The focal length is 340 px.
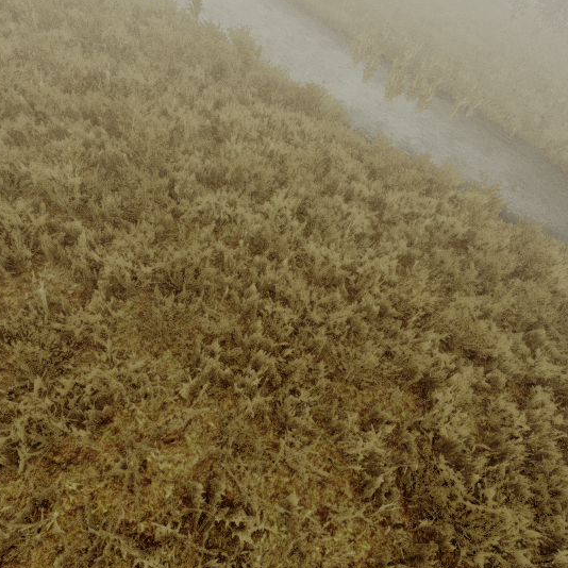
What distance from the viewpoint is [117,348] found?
10.7ft

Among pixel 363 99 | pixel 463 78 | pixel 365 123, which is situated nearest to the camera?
pixel 365 123

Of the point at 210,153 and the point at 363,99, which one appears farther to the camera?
the point at 363,99

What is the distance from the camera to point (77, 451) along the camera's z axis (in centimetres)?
298

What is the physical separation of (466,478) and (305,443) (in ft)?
5.55

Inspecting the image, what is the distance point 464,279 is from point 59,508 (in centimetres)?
536

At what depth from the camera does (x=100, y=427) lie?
3.12 m

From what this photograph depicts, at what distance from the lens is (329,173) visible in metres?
5.85

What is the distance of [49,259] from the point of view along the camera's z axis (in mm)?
3785

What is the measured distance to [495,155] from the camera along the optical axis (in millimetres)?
9099

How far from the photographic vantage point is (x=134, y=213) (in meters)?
4.26

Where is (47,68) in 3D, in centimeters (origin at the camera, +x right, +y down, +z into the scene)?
(-364, -334, 521)

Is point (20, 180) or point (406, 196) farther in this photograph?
point (406, 196)

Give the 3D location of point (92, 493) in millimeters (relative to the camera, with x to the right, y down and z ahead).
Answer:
(-1521, 1652, 2862)

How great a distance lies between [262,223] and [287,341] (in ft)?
5.27

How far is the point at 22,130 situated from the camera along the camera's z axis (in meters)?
4.48

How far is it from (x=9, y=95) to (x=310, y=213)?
4.69 meters

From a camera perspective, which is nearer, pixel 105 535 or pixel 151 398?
pixel 105 535

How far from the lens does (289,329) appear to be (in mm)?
3834

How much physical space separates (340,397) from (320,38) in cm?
1151

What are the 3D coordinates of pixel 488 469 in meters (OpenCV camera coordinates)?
(2.20, 1.98, 3.68)

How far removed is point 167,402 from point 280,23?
1187cm

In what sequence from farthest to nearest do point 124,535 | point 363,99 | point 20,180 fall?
point 363,99 > point 20,180 > point 124,535
